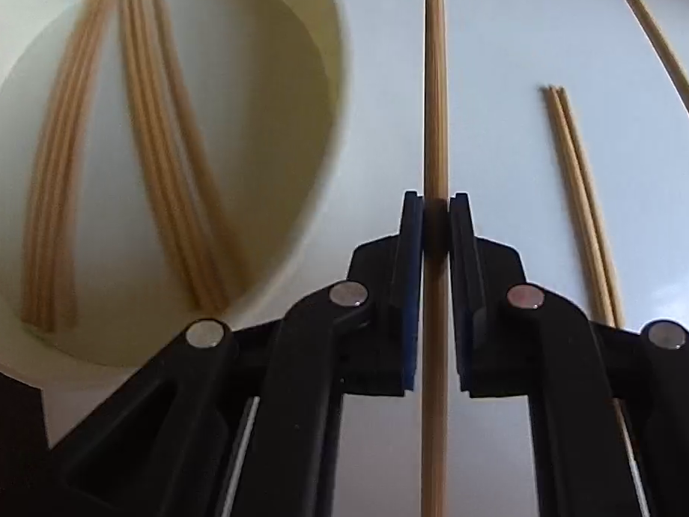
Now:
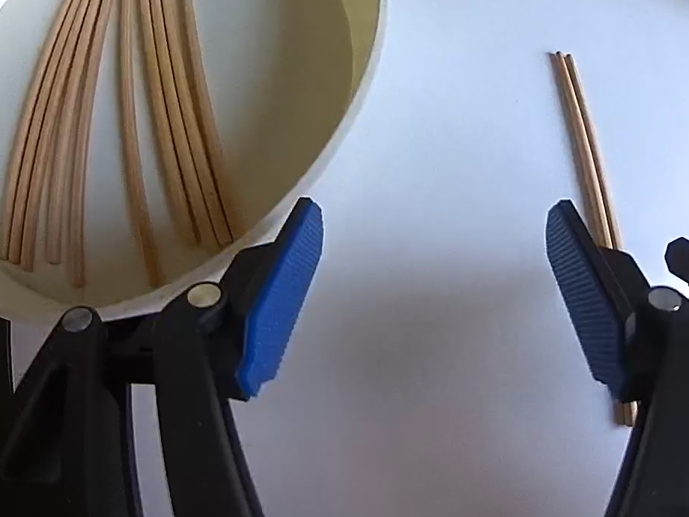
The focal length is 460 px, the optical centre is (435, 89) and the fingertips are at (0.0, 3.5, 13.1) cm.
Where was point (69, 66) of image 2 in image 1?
[72, 129]
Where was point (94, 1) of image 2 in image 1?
[91, 64]
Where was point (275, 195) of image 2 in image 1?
[268, 251]
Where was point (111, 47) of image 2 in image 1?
[109, 109]
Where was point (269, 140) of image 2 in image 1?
[259, 196]
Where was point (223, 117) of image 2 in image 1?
[215, 174]
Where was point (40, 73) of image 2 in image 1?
[47, 137]
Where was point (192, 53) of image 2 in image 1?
[181, 112]
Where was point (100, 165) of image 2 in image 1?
[106, 227]
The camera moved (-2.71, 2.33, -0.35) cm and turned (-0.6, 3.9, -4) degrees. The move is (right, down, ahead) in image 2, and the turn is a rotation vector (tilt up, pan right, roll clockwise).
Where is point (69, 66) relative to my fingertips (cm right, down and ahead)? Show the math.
Same point in image 1: (72, 129)
Lens distortion: too large to triangulate
Depth by eye ≈ 19.7 cm
Right of the camera ≈ -20.5 cm
Down from the camera ≈ -1.3 cm
From the fingertips = (right, down, depth) - fingertips = (-20.5, -1.3, 19.7) - (0.0, 3.5, 13.1) = (-20.5, -4.8, 6.6) cm
Would closing now pinch that exact spot? no
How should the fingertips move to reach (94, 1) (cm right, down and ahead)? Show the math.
Same point in image 1: (91, 64)
Lens distortion: too large to triangulate
Depth by eye ≈ 22.1 cm
Right of the camera ≈ -20.8 cm
Down from the camera ≈ -5.4 cm
From the fingertips = (right, down, depth) - fingertips = (-20.8, -5.4, 22.1) - (0.0, 3.5, 13.1) = (-20.8, -8.9, 9.0) cm
Would closing now pinch that exact spot? no
